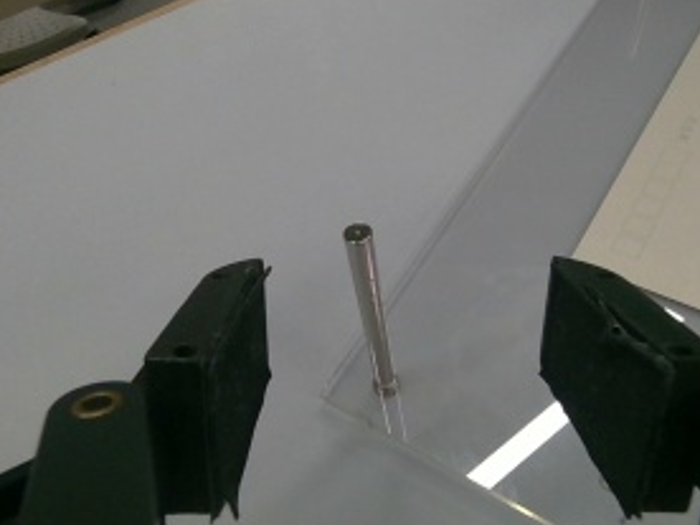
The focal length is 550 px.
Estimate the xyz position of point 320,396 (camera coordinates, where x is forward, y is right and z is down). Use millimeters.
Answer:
(168, -9, 41)

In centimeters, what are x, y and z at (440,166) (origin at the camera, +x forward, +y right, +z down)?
(22.5, 3.7, -3.9)

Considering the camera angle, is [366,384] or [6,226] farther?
[6,226]

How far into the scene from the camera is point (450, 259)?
0.193 meters

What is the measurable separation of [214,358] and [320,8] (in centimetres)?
30.5

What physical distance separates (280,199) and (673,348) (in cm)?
17.6

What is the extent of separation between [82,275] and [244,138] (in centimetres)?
9.4

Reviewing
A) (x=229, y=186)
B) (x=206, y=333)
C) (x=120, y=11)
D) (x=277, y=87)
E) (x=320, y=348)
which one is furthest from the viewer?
(x=120, y=11)

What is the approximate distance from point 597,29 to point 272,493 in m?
0.259

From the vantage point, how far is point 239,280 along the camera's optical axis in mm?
92

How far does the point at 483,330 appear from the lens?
6.84 inches

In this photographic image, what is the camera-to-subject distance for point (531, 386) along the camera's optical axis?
0.159 metres

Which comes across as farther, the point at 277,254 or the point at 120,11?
the point at 120,11

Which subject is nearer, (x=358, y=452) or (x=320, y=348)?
(x=358, y=452)

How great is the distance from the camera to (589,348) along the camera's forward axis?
0.282 ft

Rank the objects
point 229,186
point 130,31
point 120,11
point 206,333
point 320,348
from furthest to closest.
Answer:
point 120,11 > point 130,31 > point 229,186 > point 320,348 > point 206,333

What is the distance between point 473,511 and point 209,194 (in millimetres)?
163

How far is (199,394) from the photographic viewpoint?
0.231 ft

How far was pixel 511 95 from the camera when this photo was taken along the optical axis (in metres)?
0.248

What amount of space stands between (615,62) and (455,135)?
8.6 centimetres

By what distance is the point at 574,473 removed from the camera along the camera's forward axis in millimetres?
143

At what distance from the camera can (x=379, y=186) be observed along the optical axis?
0.732 ft

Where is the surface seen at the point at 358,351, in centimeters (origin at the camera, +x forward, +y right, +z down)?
(17.6, 0.3, 2.8)
